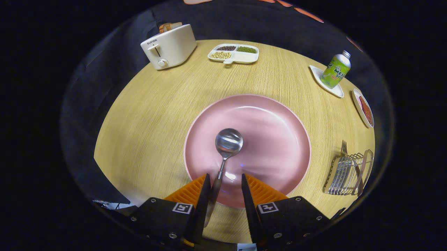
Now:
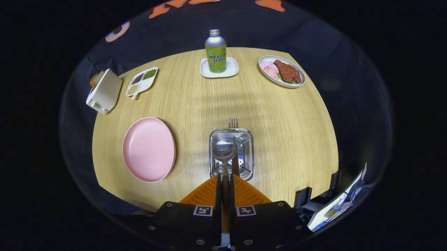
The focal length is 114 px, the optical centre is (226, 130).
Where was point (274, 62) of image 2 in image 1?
[359, 98]
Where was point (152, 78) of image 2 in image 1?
[253, 54]
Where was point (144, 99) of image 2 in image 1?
[241, 73]
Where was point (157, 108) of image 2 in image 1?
[268, 92]
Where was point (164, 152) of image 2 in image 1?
[279, 161]
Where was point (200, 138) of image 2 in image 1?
[323, 153]
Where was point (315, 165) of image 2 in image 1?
out of view
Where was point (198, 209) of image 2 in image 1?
on the gripper
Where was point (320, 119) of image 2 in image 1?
out of view
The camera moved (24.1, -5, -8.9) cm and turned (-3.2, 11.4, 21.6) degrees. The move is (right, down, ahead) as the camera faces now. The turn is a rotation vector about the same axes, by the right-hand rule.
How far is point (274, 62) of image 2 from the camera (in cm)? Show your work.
Match in image 1: (359, 98)
Lens distortion: too large to triangulate
Depth by eye ~ 36.7 cm
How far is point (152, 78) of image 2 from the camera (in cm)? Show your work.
Match in image 1: (253, 54)
Lens distortion: too large to triangulate
Depth by eye ~ 36.9 cm
